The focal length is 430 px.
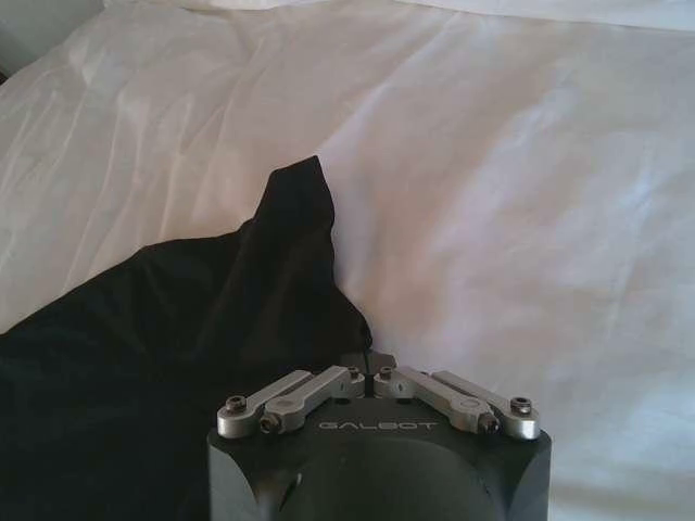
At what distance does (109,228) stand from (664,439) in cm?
47.5

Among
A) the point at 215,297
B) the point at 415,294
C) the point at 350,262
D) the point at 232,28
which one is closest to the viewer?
the point at 415,294

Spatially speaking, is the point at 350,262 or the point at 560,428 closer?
the point at 560,428

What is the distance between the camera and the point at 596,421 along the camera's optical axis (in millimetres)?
181

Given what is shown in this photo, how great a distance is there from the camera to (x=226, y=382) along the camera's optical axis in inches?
10.42

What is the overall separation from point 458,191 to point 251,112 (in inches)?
9.71

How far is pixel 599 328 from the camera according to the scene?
0.198 metres

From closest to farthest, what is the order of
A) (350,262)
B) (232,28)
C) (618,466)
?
(618,466) → (350,262) → (232,28)

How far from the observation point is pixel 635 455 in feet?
0.560

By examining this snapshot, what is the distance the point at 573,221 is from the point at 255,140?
10.85 inches

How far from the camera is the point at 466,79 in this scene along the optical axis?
0.325 m

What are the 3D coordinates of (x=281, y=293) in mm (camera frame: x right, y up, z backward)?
(-40, -19, -276)

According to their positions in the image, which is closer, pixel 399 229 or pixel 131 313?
pixel 399 229

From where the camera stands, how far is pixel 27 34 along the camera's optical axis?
8.556ft

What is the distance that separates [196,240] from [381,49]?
245mm

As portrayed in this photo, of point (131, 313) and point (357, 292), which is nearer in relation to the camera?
point (357, 292)

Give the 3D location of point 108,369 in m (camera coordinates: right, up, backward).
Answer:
(-0.172, -0.077, -0.309)

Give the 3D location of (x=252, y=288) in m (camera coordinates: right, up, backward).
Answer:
(-0.061, -0.016, -0.287)

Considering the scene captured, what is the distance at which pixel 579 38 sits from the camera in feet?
0.963

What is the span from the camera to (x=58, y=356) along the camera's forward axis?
33.7 centimetres

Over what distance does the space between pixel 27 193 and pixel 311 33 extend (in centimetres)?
43.7

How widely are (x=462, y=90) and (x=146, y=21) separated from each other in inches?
31.50

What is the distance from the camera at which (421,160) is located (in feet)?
0.978
